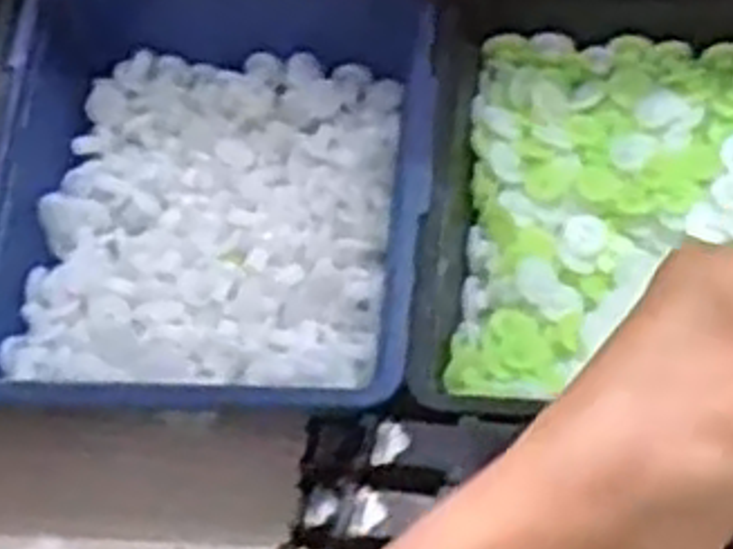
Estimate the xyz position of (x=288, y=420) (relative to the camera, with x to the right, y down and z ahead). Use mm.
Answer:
(-26, 50, 452)

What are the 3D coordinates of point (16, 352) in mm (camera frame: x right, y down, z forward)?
(-113, 26, 444)

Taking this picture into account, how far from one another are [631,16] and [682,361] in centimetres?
23.0

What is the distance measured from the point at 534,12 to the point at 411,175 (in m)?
0.085

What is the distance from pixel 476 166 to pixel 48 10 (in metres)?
0.162

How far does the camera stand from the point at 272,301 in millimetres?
447

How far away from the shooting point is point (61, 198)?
1.556 ft

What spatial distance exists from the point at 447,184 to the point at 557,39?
0.242ft

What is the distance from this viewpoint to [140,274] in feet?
1.506

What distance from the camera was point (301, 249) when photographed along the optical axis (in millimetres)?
456

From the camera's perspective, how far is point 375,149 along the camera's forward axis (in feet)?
1.574

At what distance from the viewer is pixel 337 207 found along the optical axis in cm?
46.3

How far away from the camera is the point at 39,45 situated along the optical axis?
484mm

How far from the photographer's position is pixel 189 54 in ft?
1.653

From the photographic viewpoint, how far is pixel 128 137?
496 mm

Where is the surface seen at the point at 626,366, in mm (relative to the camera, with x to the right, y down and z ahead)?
(56, 20, 283)

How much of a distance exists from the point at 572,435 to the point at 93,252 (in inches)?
9.45

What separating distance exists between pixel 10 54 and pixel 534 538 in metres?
0.289
